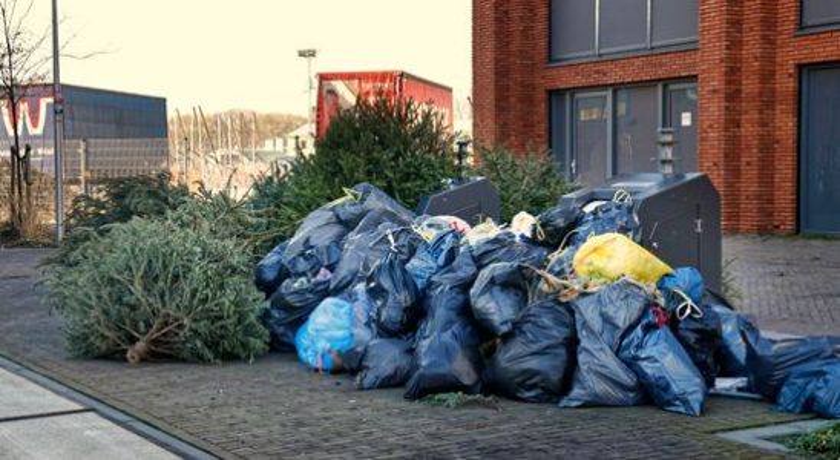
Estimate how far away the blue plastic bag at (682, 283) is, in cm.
787.5
